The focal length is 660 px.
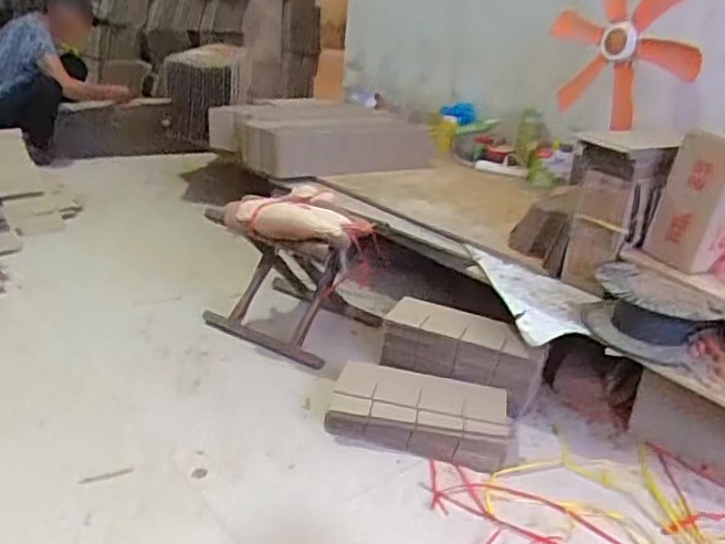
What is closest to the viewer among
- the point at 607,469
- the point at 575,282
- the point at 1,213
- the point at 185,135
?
the point at 607,469

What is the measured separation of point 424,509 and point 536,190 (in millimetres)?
1269

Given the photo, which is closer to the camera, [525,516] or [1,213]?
[525,516]

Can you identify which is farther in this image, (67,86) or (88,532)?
(67,86)

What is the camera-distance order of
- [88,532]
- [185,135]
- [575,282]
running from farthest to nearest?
[185,135]
[575,282]
[88,532]

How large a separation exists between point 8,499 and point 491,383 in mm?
878

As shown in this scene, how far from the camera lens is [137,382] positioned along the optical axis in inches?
53.87

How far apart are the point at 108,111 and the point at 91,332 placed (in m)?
1.407

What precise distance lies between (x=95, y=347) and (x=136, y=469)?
0.452 metres

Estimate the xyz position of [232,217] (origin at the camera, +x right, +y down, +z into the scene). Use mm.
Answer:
(-287, -121, 1496)

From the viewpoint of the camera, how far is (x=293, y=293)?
1787 millimetres

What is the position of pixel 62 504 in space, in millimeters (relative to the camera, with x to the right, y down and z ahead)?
(-468, 364, 1071)

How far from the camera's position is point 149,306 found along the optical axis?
169.6 cm

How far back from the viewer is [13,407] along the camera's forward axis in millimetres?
1266

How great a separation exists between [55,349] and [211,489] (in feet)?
1.829

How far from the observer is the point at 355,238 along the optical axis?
1504mm

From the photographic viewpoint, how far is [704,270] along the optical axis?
4.322 ft

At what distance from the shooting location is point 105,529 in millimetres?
1027

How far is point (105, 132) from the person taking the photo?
8.888 ft

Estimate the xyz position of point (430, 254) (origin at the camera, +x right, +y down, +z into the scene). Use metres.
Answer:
(0.174, -0.044, 1.684)

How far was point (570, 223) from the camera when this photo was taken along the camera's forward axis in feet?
4.783

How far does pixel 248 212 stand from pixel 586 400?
84.2 centimetres

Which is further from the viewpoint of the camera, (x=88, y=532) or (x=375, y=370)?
(x=375, y=370)
